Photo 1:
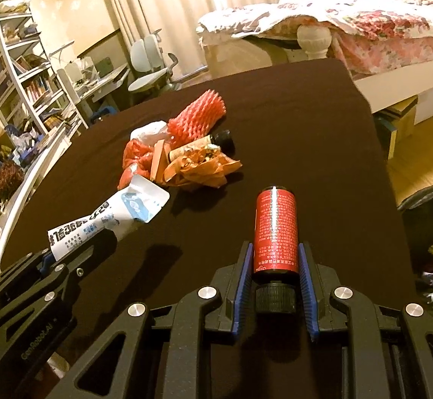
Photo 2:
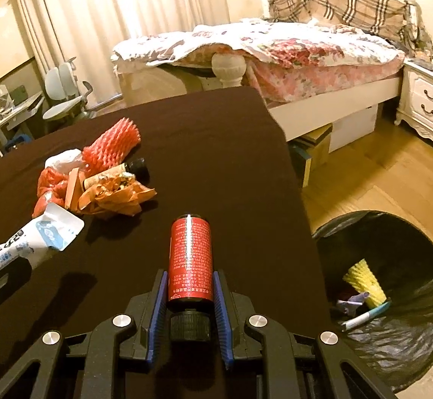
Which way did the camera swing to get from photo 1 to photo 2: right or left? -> right
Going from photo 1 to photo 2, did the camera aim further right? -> yes
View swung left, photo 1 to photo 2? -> no
